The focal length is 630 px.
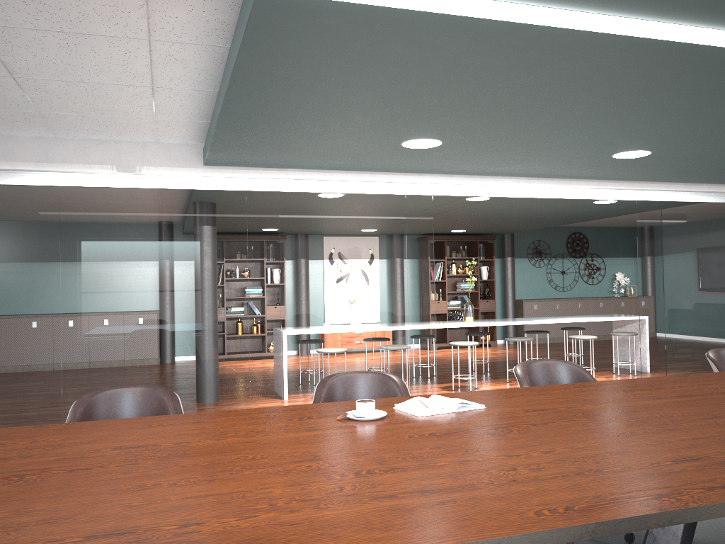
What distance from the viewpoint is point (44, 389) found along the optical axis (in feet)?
13.9

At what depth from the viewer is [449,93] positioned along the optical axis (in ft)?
9.47

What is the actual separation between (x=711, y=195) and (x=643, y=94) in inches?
142

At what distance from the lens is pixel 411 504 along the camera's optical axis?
4.23ft

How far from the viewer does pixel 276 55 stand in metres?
2.37

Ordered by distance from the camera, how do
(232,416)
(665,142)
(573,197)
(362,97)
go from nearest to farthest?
1. (232,416)
2. (362,97)
3. (665,142)
4. (573,197)

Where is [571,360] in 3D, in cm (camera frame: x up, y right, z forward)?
(-128, 305, 914)

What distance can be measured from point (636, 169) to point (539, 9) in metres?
3.42

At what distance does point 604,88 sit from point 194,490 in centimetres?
247

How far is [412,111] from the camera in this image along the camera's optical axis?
10.4ft

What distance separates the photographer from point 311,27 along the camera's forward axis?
212 cm

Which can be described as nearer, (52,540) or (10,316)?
(52,540)

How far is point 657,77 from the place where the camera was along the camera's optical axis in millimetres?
2725

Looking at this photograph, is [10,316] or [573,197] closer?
[10,316]

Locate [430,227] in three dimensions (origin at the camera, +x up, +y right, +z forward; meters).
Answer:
(0.36, 0.55, 5.13)

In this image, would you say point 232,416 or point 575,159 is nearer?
point 232,416

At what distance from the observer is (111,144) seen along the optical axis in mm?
4324

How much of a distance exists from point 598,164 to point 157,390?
3658mm

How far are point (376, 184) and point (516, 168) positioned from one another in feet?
3.59

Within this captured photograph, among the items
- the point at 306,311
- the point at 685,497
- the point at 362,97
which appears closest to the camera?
the point at 685,497

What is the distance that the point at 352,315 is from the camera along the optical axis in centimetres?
491

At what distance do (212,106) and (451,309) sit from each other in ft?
26.1

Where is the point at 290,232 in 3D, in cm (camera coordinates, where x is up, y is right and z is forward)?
(30, -55, 477)
